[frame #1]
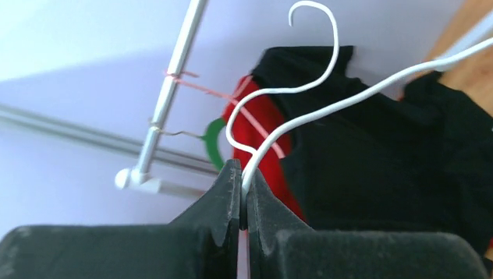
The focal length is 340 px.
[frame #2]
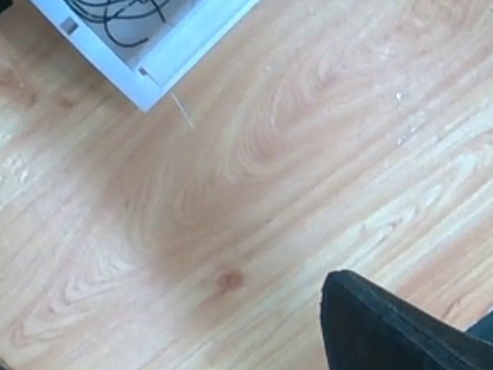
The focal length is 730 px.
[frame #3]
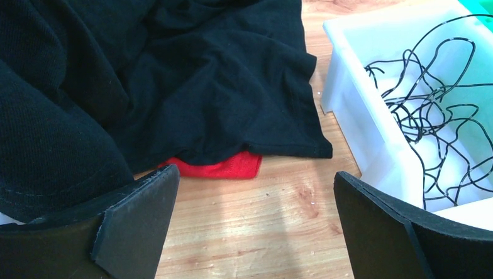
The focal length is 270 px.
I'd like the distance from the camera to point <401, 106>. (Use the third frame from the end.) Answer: roughly 0.650m
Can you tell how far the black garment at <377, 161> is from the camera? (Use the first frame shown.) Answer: roughly 0.560m
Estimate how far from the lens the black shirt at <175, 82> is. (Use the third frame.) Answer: roughly 0.261m
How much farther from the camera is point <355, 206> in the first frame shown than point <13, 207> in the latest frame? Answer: 0.333m
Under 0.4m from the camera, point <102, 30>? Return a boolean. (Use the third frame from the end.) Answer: false
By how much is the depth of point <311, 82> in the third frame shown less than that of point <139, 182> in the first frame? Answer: 0.217m
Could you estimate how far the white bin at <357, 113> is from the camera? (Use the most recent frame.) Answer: roughly 0.208m
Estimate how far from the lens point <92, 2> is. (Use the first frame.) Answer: roughly 0.585m
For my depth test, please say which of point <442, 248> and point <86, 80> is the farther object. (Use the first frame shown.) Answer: point <86, 80>
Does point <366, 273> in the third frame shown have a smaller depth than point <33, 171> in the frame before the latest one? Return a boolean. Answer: true
